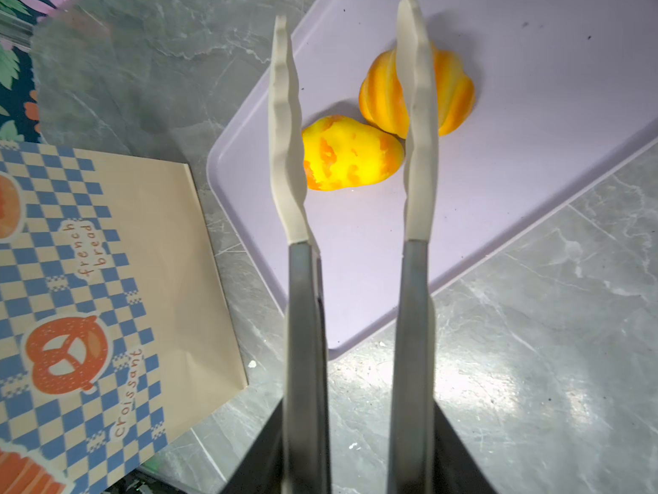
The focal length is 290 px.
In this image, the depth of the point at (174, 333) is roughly 30 cm.
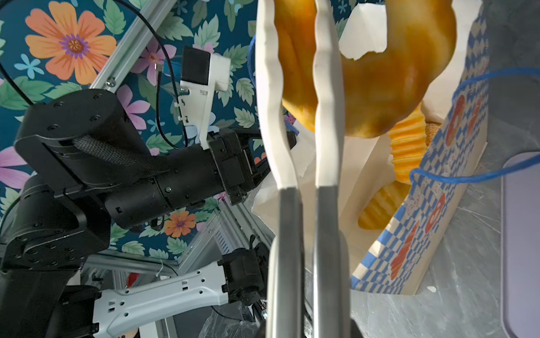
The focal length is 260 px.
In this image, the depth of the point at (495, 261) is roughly 34 cm.
